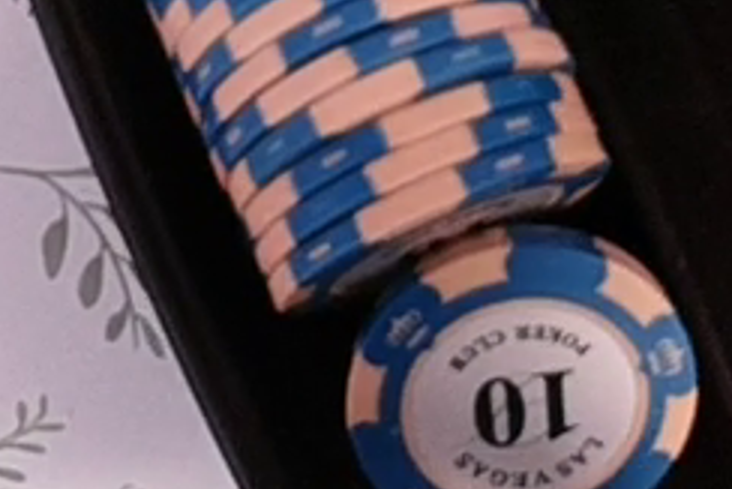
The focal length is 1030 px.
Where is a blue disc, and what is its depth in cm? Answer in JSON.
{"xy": [523, 388], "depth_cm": 11.0}
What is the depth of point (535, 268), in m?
0.106
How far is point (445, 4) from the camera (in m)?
0.096
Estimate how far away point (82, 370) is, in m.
0.142
